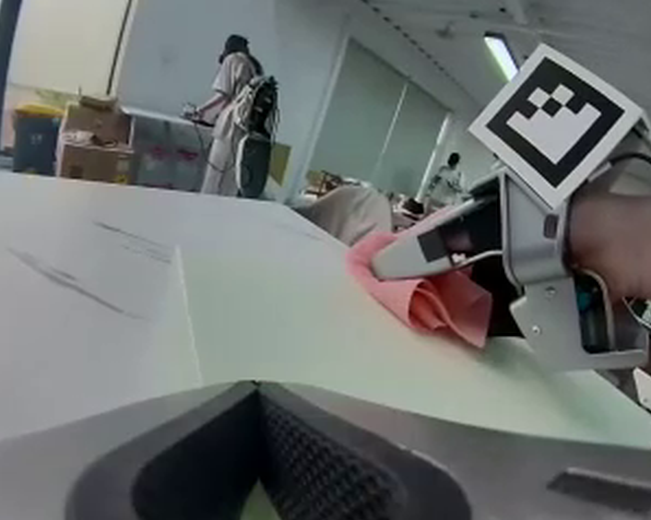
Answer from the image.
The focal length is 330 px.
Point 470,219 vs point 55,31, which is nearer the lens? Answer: point 470,219
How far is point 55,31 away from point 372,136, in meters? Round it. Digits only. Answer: 4.2
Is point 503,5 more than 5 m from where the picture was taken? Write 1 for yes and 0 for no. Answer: 0
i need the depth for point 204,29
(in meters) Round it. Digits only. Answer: 2.4
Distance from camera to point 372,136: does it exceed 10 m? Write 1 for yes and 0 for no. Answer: 0
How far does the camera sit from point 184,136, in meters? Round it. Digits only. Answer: 2.3
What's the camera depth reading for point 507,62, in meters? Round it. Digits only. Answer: 2.9
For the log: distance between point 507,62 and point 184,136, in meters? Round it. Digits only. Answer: 3.2
